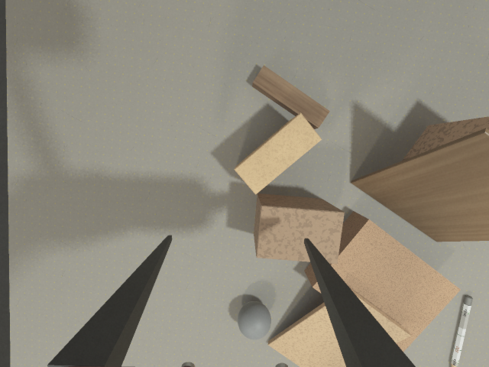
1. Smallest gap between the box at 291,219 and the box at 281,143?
~1.0 cm
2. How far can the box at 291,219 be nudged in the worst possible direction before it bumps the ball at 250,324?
~7.8 cm
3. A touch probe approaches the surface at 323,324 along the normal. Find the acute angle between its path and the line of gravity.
~20°
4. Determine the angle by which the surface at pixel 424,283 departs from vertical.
~90°
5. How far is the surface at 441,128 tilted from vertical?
~0°
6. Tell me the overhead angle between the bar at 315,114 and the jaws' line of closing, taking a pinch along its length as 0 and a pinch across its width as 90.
~32°
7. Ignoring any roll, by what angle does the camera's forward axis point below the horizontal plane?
~83°
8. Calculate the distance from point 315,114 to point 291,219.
~11.8 cm
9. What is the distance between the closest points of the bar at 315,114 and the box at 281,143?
~0.8 cm
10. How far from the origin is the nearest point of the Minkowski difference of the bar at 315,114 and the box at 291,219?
~7.9 cm
